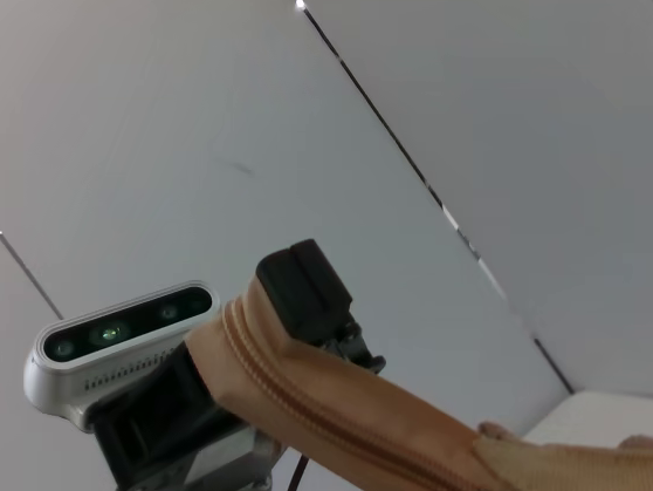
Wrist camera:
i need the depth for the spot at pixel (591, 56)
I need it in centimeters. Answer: 53.7 cm
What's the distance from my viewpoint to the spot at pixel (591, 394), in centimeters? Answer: 77.5 cm
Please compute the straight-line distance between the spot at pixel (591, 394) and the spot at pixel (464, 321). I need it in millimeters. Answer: 155 mm
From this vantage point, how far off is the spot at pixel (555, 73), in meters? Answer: 0.571 m
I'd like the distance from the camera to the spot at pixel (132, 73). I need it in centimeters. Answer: 73.5 cm
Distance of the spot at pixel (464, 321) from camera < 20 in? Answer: nope
